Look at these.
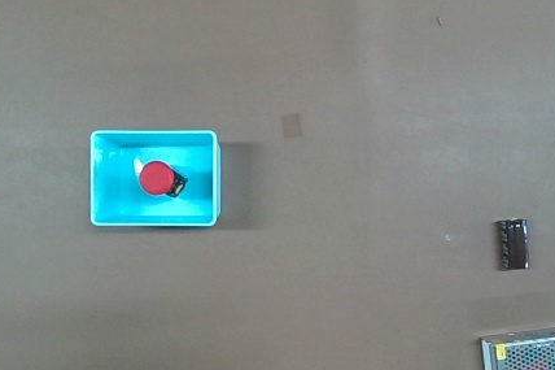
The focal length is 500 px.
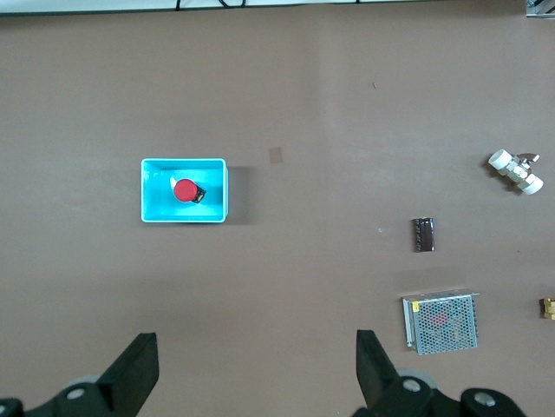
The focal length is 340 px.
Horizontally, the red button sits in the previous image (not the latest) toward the left.
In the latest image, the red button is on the left.
